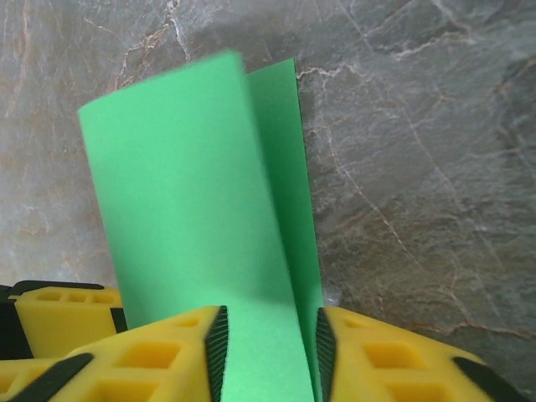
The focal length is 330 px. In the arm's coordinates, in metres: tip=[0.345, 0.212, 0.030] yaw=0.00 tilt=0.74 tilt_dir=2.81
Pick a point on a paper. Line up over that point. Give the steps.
Paper: at (184, 193)
Spot straight below the gripper: (283, 313)
Offset right in the picture ≈ -0.035 m
Offset up in the picture ≈ 0.033 m
Picture right, in the arm's axes = (cos(yaw), sin(yaw)) = (cos(0.00), sin(0.00)) = (1.000, 0.000)
Picture up, in the arm's axes = (-sin(yaw), cos(yaw)) = (0.000, 1.000)
Move = offset right × picture right + offset up × picture up = -0.035 × (1.000, 0.000) + 0.033 × (0.000, 1.000) = (-0.035, 0.033) m
Goal = tip + move = (0.345, 0.212) + (-0.035, 0.033) = (0.310, 0.245) m
Distance to move = √((-0.035)² + 0.033²) = 0.048 m
Lined up already (within 0.02 m)? 0.048 ≥ 0.02, so no
